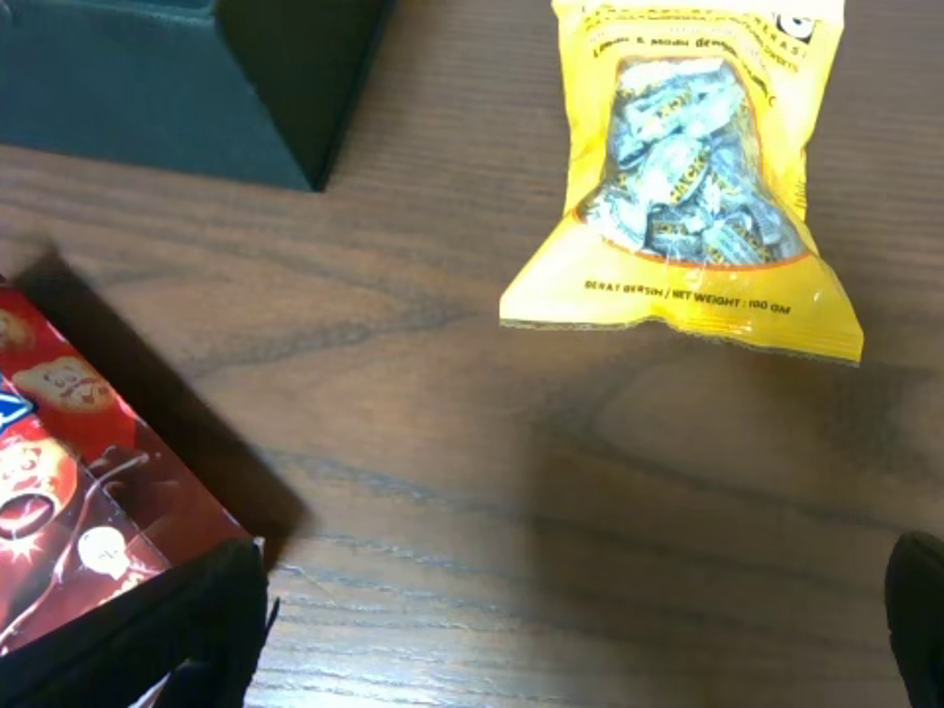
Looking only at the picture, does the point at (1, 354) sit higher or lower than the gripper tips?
higher
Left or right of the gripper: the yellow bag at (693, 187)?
right
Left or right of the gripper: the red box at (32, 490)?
left
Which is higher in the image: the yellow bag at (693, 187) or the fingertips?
the yellow bag at (693, 187)
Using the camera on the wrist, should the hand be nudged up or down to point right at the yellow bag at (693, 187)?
up
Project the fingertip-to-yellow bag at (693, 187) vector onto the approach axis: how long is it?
133 mm
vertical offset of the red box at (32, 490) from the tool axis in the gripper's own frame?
25 mm down
